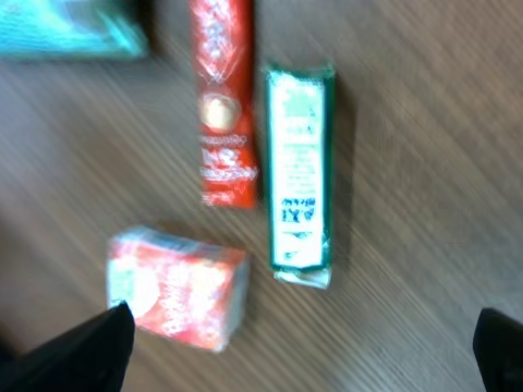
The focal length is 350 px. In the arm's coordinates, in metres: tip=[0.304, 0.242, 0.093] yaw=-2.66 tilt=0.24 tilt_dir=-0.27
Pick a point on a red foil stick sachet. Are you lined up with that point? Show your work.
Red foil stick sachet: at (221, 16)
Spot straight below the gripper: (338, 207)
Gap right in the picture ≈ -0.059 m
Gap up in the picture ≈ 0.097 m
Picture right, in the arm's axes = (cos(yaw), sin(yaw)) = (cos(-2.66), sin(-2.66)) = (-0.886, -0.463)
Picture up, in the arm's axes = (-sin(yaw), cos(yaw)) = (0.463, -0.886)
Move = gap right · picture right + gap up · picture up = -0.059 · (-0.886, -0.463) + 0.097 · (0.463, -0.886) = (0.097, -0.059) m
New position = tip + move = (0.304, 0.242) + (0.097, -0.059) = (0.401, 0.183) m
Length of the move = √(0.097² + (-0.059)²) = 0.114 m
Lined up (within 0.02 m)? 0.114 ≥ 0.02, so no
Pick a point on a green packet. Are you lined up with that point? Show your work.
Green packet: at (299, 88)
Spot straight below the gripper: (338, 207)
Gap right in the picture ≈ -0.016 m
Gap up in the picture ≈ 0.062 m
Picture right, in the arm's axes = (cos(yaw), sin(yaw)) = (cos(-2.66), sin(-2.66)) = (-0.886, -0.463)
Picture up, in the arm's axes = (-sin(yaw), cos(yaw)) = (0.463, -0.886)
Move = gap right · picture right + gap up · picture up = -0.016 · (-0.886, -0.463) + 0.062 · (0.463, -0.886) = (0.043, -0.048) m
New position = tip + move = (0.304, 0.242) + (0.043, -0.048) = (0.347, 0.194) m
Length of the move = √(0.043² + (-0.048)²) = 0.064 m
Lined up (within 0.02 m)? 0.064 ≥ 0.02, so no
